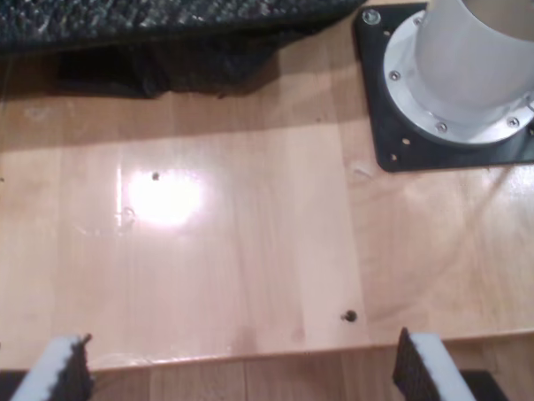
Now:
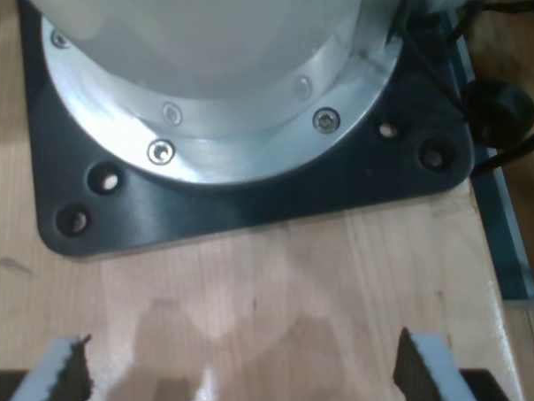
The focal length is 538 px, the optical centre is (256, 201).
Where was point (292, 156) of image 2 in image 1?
[498, 135]
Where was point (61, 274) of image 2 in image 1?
[384, 179]
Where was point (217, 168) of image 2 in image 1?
[465, 137]
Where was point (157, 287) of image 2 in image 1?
[429, 188]
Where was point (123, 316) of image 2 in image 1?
[414, 199]
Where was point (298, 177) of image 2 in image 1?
[494, 147]
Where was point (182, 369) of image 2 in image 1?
[442, 223]
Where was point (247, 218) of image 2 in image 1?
[472, 162]
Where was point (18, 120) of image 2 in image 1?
[360, 111]
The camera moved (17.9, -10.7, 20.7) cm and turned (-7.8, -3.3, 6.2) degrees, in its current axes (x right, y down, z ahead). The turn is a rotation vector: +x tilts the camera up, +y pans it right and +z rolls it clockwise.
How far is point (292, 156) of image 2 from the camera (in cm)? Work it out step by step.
In image 1: (498, 135)
Lens distortion: small
Without the rotation = (498, 135) rotated by (7.8, 3.3, -6.2) degrees = (531, 27)
Disparity in x = 531 − 292 = 239 px
Pixels from centre = 531 − 256 = 275 px
Depth = (focal length × move right − pixels from centre × move ahead) / disparity = (538 × 17.9 − 275 × 20.7) / 239 = (9630.2 − 5692.5) / 239 = 3937.7 / 239 = 16.5 cm
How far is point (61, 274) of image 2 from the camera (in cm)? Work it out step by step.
In image 1: (384, 179)
Lens distortion: small
Without the rotation = (384, 179) rotated by (7.8, 3.3, -6.2) degrees = (412, 88)
Disparity in x = 412 − 61 = 351 px
Pixels from centre = 412 − 256 = 156 px
Depth = (focal length × move right − pixels from centre × move ahead) / disparity = (538 × 17.9 − 156 × 20.7) / 351 = (9630.2 − 3229.2) / 351 = 6401 / 351 = 18.2 cm
